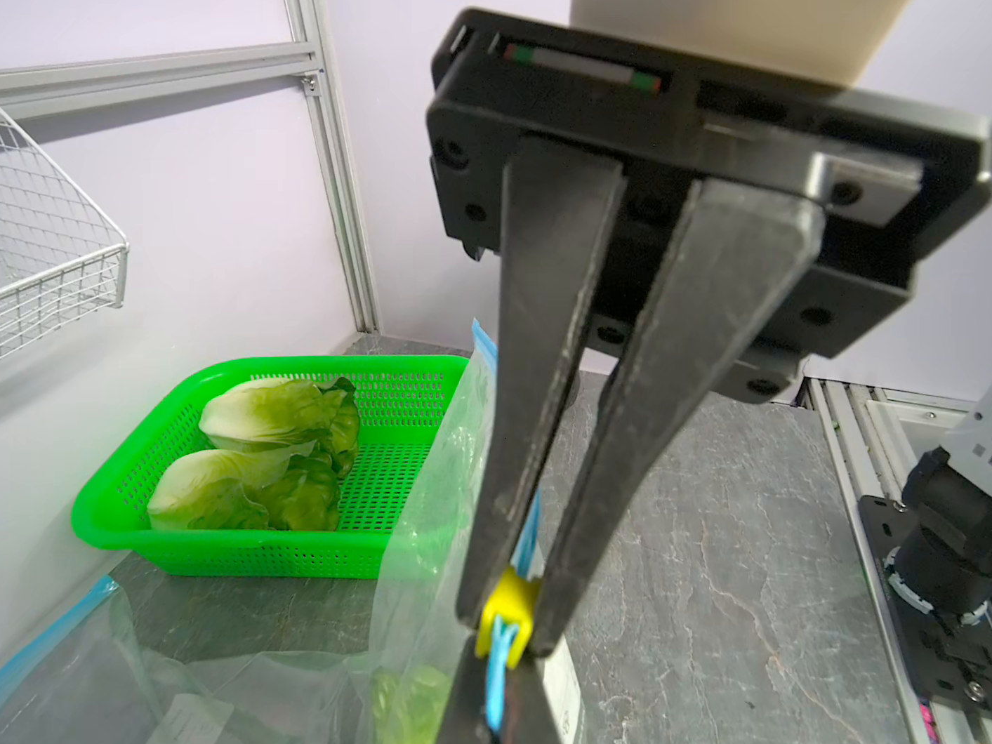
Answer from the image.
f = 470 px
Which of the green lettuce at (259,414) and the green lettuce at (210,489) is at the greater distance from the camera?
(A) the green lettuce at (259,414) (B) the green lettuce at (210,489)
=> A
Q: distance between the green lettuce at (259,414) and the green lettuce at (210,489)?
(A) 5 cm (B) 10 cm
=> B
